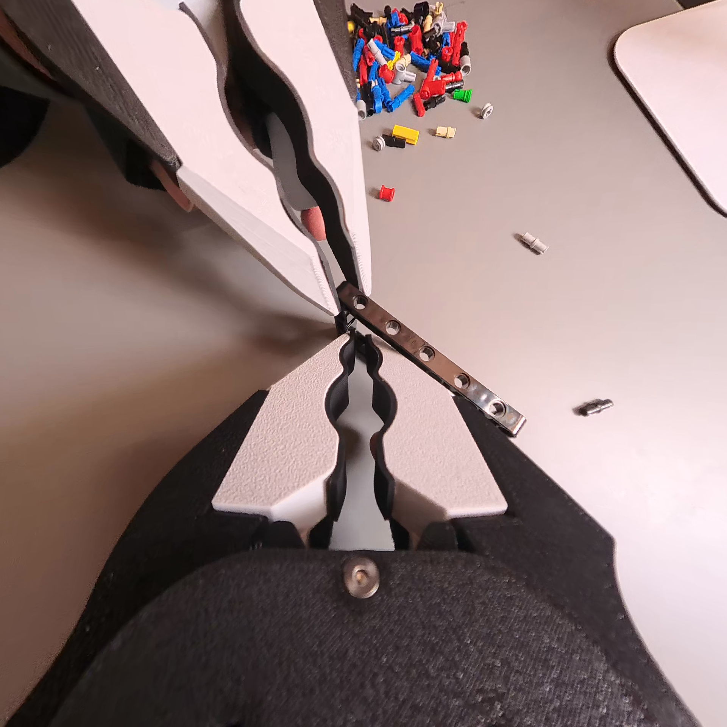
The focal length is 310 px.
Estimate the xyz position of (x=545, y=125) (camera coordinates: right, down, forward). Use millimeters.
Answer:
(122, -159, 204)

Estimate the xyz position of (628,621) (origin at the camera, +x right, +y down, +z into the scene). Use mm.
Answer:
(42, 41, 48)

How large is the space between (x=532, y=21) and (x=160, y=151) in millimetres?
297

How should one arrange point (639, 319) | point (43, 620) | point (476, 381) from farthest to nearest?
point (639, 319), point (43, 620), point (476, 381)

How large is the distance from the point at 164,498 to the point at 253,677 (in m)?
0.040

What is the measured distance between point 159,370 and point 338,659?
0.169 metres

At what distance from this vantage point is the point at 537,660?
4.1 cm

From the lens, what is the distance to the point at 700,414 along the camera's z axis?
0.167 metres

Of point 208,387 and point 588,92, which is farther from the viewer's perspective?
point 588,92

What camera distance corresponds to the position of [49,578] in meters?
0.145

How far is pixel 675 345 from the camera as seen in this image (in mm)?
175

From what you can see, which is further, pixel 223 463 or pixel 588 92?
pixel 588 92

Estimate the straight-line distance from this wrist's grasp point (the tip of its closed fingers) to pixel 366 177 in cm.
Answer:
11.2

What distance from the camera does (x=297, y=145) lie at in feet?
0.352

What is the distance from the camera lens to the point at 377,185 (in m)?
0.193

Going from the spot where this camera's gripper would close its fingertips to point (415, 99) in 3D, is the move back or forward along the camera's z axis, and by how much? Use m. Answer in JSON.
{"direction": "forward", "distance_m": 0.049}

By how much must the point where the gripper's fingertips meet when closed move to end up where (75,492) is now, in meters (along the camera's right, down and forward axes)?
(-0.145, 0.079, 0.000)

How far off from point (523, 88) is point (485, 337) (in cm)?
18.2

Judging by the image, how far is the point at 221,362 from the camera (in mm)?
168

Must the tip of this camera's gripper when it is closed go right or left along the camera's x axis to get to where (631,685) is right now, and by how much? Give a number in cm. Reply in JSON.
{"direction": "right", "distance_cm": 3.6}

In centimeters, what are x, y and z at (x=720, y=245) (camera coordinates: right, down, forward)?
(22.0, -7.3, 18.8)

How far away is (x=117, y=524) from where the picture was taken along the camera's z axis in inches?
5.92

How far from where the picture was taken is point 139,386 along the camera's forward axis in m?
0.164

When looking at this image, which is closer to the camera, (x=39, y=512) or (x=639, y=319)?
(x=39, y=512)

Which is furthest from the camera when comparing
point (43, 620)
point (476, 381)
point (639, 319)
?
point (639, 319)

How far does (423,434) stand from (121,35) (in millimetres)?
128

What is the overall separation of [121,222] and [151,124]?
137mm
